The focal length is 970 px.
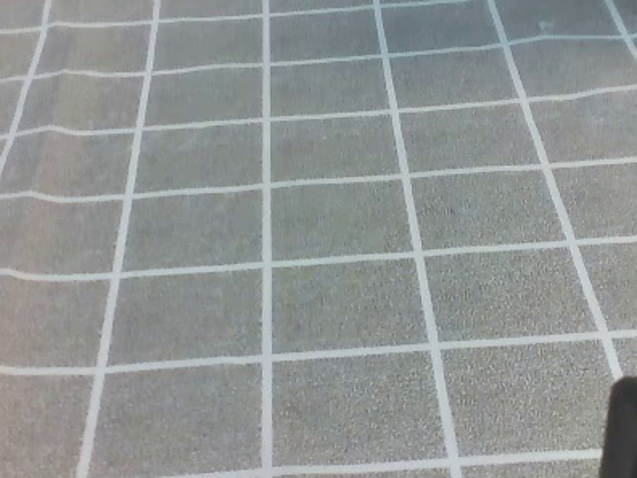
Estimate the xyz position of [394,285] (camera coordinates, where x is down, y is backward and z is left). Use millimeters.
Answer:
(14, -298, -23)

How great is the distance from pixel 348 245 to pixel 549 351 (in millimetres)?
73

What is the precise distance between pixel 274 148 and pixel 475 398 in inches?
5.13

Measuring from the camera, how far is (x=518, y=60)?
0.384 metres

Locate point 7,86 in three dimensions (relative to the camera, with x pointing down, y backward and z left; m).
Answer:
(-0.061, -0.393, 0.125)

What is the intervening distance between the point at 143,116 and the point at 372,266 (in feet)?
0.396

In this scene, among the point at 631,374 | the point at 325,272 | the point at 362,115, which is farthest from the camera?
the point at 362,115

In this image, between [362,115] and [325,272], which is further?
[362,115]

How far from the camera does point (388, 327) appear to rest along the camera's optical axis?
0.938ft

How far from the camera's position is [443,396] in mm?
266

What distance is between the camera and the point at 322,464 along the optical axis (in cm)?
25.3

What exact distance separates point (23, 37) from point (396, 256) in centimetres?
20.9

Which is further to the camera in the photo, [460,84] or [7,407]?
[460,84]

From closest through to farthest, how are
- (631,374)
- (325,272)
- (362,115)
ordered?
(631,374) → (325,272) → (362,115)

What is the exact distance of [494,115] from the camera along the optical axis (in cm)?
35.9

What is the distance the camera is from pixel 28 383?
0.914 ft

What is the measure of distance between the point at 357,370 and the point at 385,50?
0.548 ft

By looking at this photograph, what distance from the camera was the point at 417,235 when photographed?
1.031 ft

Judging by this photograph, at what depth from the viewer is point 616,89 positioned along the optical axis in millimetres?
365

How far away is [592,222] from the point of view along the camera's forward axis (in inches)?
12.33

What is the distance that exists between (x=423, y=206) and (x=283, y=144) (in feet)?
0.201

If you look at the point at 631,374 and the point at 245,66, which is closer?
the point at 631,374

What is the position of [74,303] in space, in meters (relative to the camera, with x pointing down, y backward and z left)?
(0.020, -0.301, 0.075)
